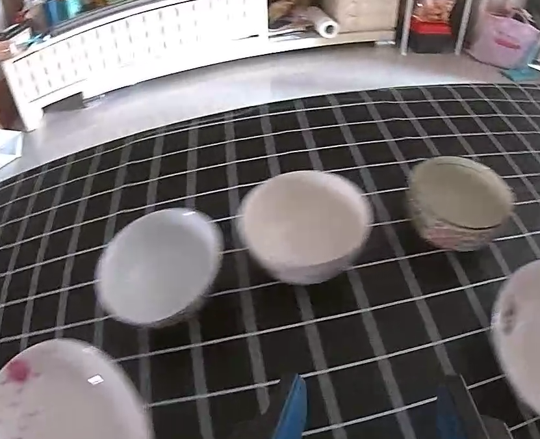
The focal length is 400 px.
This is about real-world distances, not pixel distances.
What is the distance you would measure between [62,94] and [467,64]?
73.28 inches

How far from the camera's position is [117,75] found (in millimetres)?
1585

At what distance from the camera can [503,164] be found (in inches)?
18.07

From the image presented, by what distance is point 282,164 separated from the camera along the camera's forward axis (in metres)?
0.488

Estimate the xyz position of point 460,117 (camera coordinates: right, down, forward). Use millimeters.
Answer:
(276, -163, 537)

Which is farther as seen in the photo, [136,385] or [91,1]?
[91,1]

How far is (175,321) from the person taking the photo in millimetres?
320

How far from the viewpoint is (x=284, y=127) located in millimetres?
543

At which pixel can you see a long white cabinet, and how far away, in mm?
(136, 31), 1460 mm

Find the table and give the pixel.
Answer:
(363, 337)

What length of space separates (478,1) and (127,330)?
1.950m

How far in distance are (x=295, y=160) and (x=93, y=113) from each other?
1423 millimetres

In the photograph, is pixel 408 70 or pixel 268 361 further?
pixel 408 70

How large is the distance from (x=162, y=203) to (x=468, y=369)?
1.232 feet

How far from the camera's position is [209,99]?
59.31 inches

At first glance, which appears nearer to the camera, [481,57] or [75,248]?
[75,248]

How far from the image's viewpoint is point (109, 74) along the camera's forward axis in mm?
1568

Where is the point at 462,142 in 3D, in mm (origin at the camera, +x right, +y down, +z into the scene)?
(258, -114, 494)

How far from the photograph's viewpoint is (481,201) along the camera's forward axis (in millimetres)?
349
